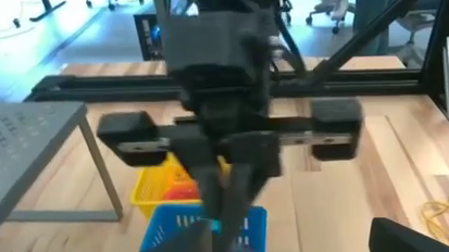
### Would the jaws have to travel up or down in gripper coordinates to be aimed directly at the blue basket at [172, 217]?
down

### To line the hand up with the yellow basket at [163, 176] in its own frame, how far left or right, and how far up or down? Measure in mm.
left: 139 mm, down: 103 mm

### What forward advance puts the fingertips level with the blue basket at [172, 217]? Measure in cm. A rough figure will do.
roughly 23 cm

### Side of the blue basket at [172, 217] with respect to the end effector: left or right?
left

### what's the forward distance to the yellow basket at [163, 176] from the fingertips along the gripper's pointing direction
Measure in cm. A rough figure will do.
roughly 33 cm

